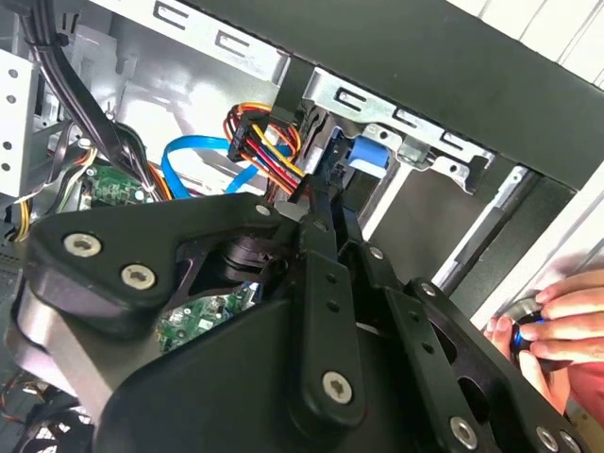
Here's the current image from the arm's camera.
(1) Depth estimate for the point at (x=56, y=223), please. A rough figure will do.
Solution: 0.07m
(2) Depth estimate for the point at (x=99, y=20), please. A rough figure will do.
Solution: 0.24m
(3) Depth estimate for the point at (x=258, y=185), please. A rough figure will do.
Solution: 0.33m
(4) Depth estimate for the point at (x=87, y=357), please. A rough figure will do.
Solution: 0.06m
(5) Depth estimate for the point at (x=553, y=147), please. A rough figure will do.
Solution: 0.15m
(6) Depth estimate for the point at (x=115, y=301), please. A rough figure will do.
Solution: 0.06m
